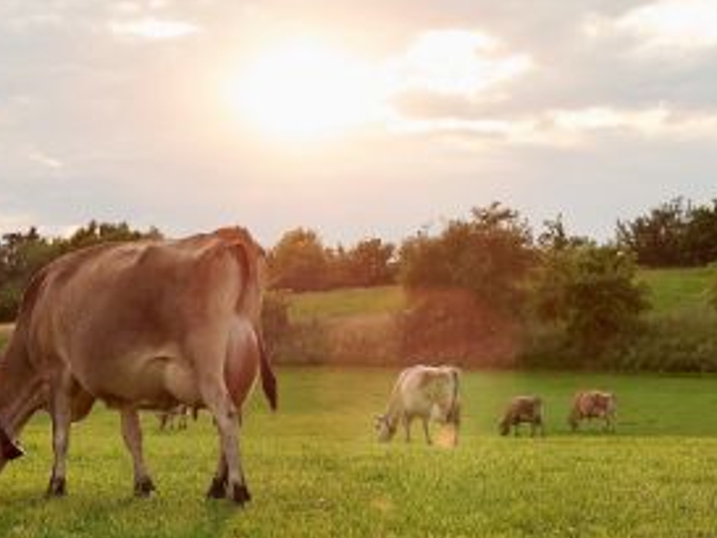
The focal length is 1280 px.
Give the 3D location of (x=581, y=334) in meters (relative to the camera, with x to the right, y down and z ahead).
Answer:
(13.51, 3.99, 77.06)

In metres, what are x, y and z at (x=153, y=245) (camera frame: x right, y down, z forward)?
(-2.24, -0.25, 14.21)

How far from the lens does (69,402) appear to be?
49.0 feet

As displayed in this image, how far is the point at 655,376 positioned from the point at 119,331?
200ft

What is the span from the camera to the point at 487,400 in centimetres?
6380

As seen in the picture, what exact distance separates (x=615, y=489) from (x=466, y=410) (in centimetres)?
4616

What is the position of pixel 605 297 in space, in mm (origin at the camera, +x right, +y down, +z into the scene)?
(14788, 1750, 76319)

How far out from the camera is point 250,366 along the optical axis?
14161 millimetres

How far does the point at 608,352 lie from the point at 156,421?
32432mm

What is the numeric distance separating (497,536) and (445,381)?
30.7m

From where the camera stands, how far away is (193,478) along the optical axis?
16.8 m

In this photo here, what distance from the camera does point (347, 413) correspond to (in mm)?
59503

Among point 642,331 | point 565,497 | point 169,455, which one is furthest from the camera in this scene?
point 642,331

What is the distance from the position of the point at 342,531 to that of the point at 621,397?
5276 centimetres

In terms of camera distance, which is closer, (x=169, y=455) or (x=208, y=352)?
(x=208, y=352)

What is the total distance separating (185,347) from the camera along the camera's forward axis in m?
13.5

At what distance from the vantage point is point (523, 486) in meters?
14.0

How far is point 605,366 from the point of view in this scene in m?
75.6

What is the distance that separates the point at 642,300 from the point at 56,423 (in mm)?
66575

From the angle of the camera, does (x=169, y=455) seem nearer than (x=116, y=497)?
No

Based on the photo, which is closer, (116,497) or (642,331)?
(116,497)

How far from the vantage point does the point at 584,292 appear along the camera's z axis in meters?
76.5

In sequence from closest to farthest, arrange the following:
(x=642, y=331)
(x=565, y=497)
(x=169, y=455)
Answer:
(x=565, y=497) → (x=169, y=455) → (x=642, y=331)
